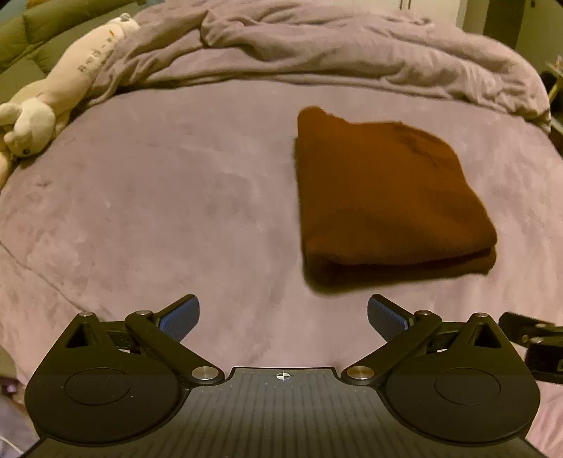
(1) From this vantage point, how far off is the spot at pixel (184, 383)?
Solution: Roughly 2.3in
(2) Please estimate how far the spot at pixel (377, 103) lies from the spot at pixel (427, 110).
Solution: Roughly 4.6in
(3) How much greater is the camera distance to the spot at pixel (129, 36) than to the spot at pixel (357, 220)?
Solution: Roughly 11.9in
